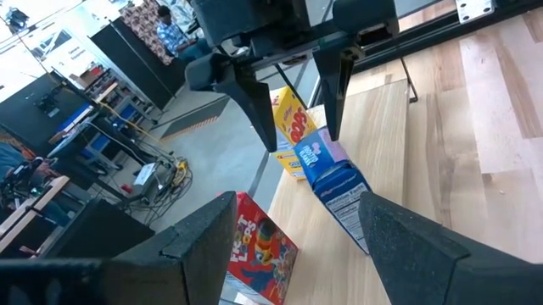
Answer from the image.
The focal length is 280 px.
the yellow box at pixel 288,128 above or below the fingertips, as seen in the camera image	above
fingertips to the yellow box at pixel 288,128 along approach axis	0.264 m
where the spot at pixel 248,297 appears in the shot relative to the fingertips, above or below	below
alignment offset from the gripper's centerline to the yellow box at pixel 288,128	0.009 m to the right; 0.037 m down
